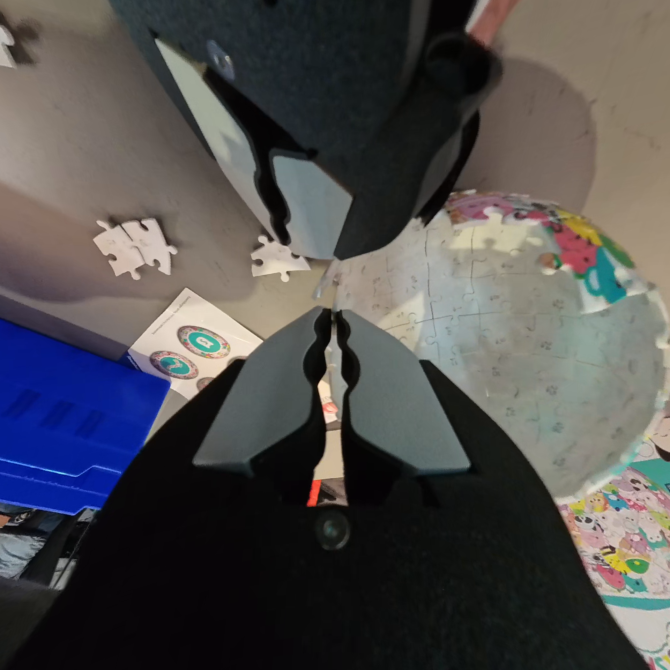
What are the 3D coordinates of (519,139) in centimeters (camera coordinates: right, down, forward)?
(8.4, -8.9, 12.8)

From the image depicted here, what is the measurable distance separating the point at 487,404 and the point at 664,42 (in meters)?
0.165

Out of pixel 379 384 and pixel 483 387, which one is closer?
pixel 379 384

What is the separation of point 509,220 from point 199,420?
10.5 cm

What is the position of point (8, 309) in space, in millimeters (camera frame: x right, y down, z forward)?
(-275, -21, 237)

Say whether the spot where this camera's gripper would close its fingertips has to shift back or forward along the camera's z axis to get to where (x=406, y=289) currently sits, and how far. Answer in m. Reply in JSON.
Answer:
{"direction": "forward", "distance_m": 0.039}

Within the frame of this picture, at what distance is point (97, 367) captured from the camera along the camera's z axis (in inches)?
10.52

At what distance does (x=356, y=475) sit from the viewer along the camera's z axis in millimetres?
75

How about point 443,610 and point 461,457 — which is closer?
point 443,610

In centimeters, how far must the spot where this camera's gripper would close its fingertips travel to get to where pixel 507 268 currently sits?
9.8

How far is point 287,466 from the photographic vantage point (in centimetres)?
6.7

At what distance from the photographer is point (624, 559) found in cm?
22.9

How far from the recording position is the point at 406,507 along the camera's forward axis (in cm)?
5.5

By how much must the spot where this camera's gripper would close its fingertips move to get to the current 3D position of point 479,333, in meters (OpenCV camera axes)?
(0.090, 0.009, 0.032)

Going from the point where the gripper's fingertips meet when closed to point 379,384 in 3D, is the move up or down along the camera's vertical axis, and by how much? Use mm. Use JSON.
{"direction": "down", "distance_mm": 25}

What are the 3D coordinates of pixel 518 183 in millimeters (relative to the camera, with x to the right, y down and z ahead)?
(92, -76, 140)

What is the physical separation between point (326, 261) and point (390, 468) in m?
0.142

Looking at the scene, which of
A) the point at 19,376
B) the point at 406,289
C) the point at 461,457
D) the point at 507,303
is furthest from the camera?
the point at 19,376

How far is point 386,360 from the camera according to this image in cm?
9.4

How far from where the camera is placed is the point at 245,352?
0.255 meters

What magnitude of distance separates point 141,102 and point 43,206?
0.099 metres

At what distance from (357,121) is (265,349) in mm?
72

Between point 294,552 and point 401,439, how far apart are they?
34mm

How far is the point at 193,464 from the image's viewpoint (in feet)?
0.206

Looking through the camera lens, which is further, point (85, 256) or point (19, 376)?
point (19, 376)

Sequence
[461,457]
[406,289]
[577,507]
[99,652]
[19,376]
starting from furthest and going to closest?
[577,507]
[19,376]
[406,289]
[461,457]
[99,652]

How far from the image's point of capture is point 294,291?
0.659 ft
